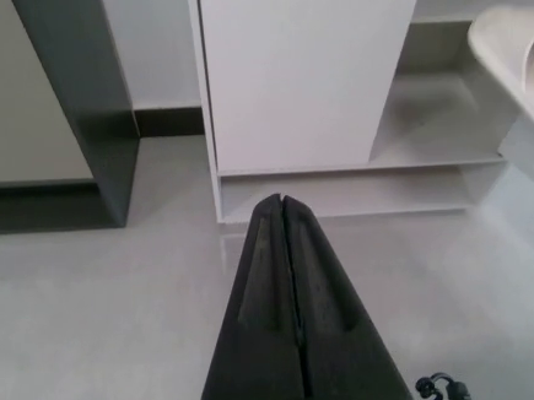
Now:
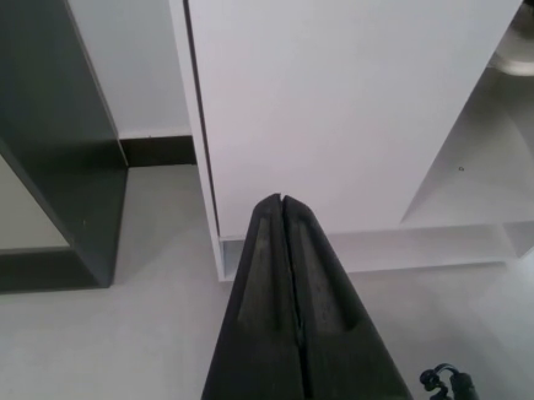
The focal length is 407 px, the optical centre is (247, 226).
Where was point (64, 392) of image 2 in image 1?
[86, 309]
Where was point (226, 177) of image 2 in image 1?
[223, 111]
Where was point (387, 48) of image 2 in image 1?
out of view
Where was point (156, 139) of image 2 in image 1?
[165, 111]
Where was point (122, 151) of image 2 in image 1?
[135, 121]
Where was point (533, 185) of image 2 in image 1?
[481, 135]
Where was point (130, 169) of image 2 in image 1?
[142, 140]
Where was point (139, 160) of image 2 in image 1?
[150, 130]
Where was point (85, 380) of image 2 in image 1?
[104, 300]
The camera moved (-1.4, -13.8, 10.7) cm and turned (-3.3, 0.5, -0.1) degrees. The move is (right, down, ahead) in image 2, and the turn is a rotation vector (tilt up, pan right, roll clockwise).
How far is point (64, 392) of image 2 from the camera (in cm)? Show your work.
Same point in image 1: (86, 309)
Lens distortion: small
With the camera's turn undone = (86, 309) rotated by (3.3, -0.5, 0.1) degrees = (83, 285)
Shift in y = 285 - 392 = -107 px
Pixels from centre = 285 - 226 = 59 px
Depth = (focal length * move down - pixels from centre * move ahead) / shift = (407 * (-13.8) - 59 * 10.7) / (-107) = (-5616.6 - 631.3) / (-107) = -6247.9 / (-107) = 58.4 cm
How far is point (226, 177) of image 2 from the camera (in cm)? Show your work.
Same point in image 1: (223, 111)
Lens distortion: small
With the camera's turn undone = (223, 111) rotated by (3.3, -0.5, 0.1) degrees = (219, 85)
Shift in y = 85 - 177 = -92 px
Pixels from centre = 85 - 226 = -141 px
Depth = (focal length * move down - pixels from centre * move ahead) / shift = (407 * (-13.8) - (-141) * 10.7) / (-92) = (-5616.6 - (-1508.7)) / (-92) = -4107.9 / (-92) = 44.7 cm
